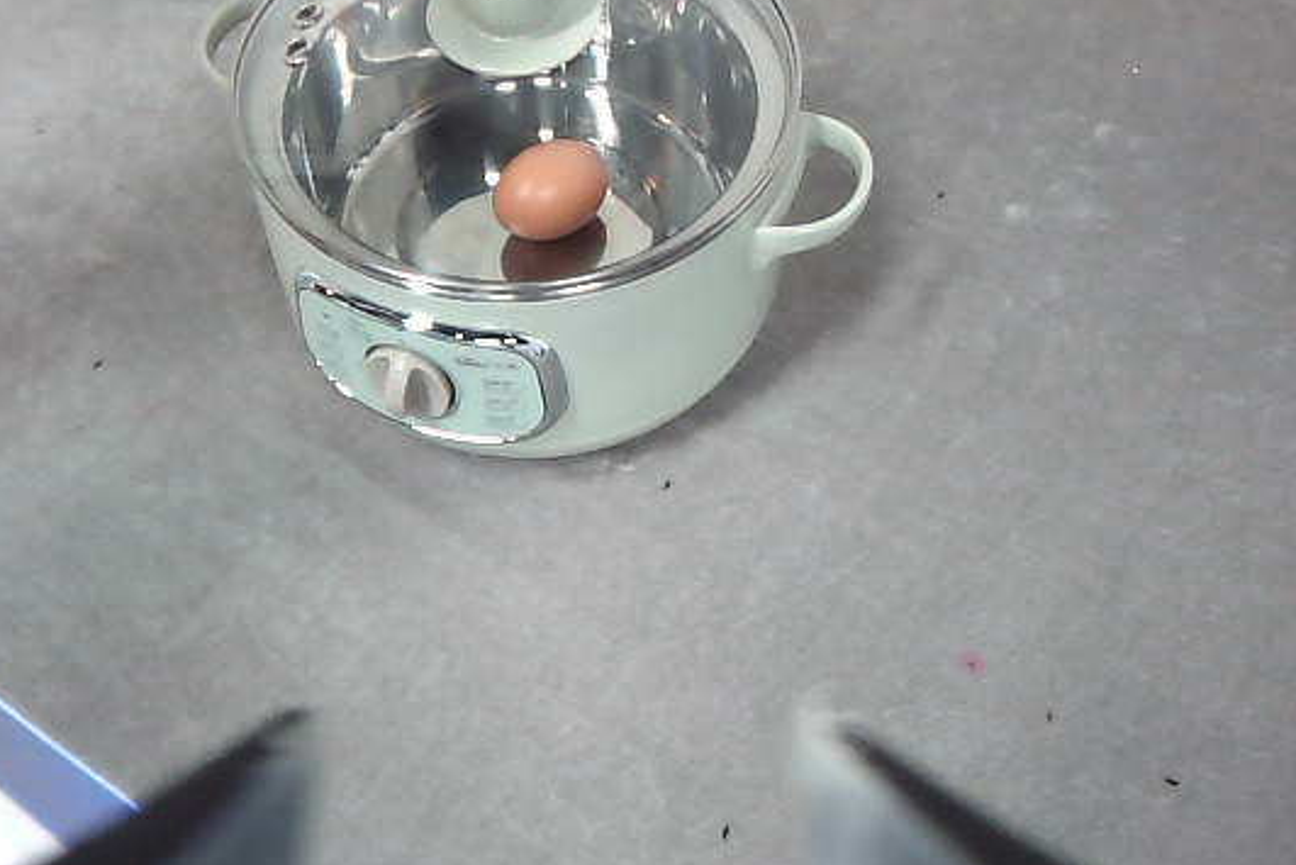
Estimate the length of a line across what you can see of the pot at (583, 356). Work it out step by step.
True span ≈ 23.2 cm
Opposite edges: (276, 262), (801, 80)
Span in pixels = √((801 − 276)² + (262 − 80)²) = 556 px
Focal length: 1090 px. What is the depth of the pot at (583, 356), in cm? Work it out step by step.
Distance = focal length × true span / span in pixels = 1090 × 23.2 / 556 = 45.5 cm
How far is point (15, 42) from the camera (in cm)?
67.6
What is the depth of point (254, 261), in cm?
59.4
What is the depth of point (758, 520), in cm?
51.6
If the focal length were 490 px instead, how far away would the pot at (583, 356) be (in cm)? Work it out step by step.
Distance = focal length × true span / span in pixels = 490 × 23.2 / 556 = 20.4 cm
